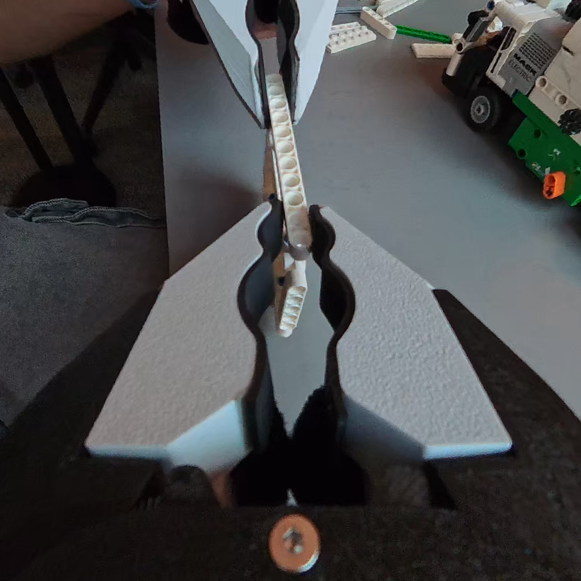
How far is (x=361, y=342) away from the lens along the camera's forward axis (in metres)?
0.083

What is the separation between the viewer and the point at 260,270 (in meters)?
0.103

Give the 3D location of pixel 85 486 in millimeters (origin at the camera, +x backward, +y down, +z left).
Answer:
(-63, 27, 28)

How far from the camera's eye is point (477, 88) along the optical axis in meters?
0.273

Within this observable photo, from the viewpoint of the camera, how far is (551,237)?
0.803 feet

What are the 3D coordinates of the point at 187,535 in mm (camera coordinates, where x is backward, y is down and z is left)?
(-54, 29, 12)

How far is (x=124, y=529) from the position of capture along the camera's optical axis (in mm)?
54

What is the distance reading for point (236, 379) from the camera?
0.077 meters

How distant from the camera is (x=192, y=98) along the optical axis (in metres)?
0.271

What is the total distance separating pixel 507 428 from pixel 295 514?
0.119 ft

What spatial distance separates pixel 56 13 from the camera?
0.306 metres

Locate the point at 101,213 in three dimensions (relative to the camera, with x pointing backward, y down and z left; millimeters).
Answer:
(-376, -71, 167)

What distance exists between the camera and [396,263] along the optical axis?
103 millimetres
